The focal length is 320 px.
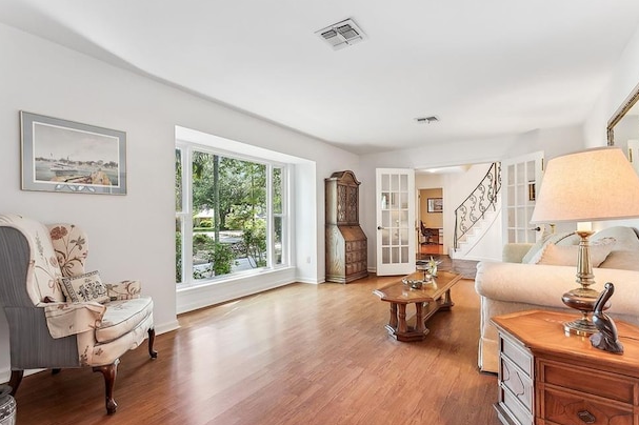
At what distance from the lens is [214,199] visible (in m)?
4.51

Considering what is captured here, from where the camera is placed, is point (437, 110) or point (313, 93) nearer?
point (313, 93)

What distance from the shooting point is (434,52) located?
2.69 meters

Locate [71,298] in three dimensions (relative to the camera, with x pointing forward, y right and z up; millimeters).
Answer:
(2230, -1729, -598)

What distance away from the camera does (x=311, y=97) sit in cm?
365

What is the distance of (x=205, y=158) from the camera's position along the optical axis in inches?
174

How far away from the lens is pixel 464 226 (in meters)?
9.58

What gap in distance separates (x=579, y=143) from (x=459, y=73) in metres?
3.18

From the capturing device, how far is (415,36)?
245 cm

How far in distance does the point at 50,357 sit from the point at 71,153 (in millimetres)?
1566

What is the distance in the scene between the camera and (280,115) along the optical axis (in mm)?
4267

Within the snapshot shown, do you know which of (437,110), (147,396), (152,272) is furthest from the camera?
(437,110)

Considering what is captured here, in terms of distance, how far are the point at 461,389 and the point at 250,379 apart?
1422 millimetres

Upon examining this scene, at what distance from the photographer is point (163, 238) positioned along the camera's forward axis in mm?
3277

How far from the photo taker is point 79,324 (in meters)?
1.85

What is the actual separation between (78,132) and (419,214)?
37.6 ft

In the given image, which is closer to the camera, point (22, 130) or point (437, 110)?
point (22, 130)

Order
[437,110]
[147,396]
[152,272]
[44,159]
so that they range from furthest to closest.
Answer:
[437,110], [152,272], [44,159], [147,396]

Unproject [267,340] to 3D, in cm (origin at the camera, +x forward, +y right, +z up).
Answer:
(298, -48, -119)

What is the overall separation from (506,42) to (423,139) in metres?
3.17

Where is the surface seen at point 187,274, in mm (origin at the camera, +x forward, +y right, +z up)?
(4066, -1663, -780)

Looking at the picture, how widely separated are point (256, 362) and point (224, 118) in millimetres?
2796

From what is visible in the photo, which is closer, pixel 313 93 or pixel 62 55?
pixel 62 55
